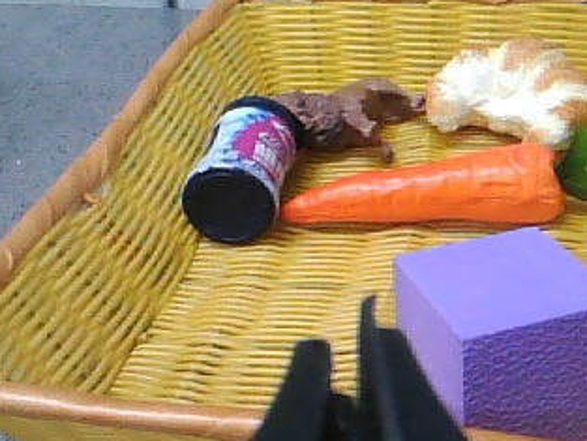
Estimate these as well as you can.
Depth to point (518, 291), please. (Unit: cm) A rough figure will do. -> 31cm
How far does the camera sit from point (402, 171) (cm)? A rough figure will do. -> 47cm
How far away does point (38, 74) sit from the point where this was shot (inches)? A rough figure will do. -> 27in
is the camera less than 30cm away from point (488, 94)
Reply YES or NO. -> NO
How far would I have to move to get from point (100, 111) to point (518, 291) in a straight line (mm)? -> 383mm
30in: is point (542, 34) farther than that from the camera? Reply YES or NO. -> NO
